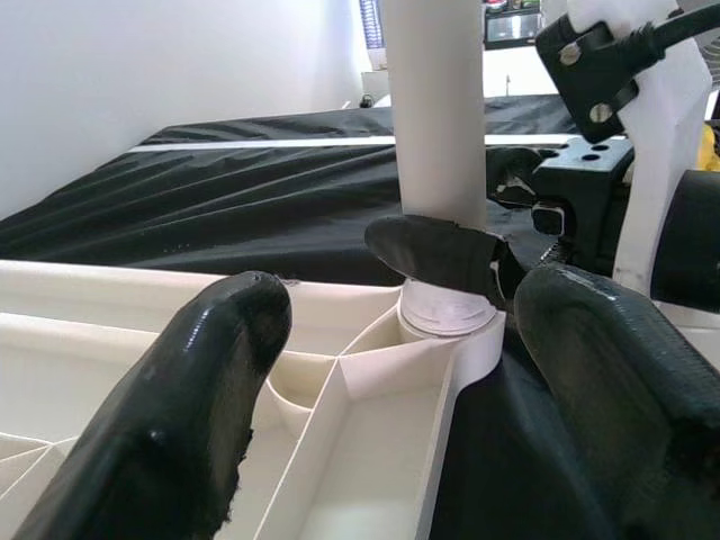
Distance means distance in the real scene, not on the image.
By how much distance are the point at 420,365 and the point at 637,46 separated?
15.2 centimetres

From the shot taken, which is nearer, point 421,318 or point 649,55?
point 649,55

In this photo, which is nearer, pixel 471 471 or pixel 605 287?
pixel 605 287

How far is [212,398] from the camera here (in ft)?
0.202

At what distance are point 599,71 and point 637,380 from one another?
0.087m

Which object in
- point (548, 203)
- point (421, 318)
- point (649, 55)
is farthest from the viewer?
point (421, 318)

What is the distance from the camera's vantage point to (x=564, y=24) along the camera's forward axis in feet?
0.380

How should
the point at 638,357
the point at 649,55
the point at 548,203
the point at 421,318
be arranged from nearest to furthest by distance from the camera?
the point at 638,357
the point at 649,55
the point at 548,203
the point at 421,318

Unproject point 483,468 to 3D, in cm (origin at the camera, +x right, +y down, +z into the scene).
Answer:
(5.3, 8.7, 19.1)

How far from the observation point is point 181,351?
6.4 centimetres

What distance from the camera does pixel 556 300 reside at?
0.081 metres

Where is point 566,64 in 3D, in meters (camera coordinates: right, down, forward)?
(0.056, -0.055, 0.118)

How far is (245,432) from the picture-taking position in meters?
0.073

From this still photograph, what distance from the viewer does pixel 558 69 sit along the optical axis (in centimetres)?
12.0

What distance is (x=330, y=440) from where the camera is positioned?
0.205 m

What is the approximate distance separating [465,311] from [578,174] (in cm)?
8.3

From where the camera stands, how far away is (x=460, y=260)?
15.7 centimetres

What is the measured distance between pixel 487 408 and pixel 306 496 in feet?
0.303

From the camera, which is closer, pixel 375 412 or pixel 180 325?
pixel 180 325

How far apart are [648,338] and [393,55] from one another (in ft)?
0.412

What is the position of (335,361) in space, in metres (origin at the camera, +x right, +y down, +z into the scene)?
(-0.012, 0.045, 0.216)

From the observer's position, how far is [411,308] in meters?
0.212
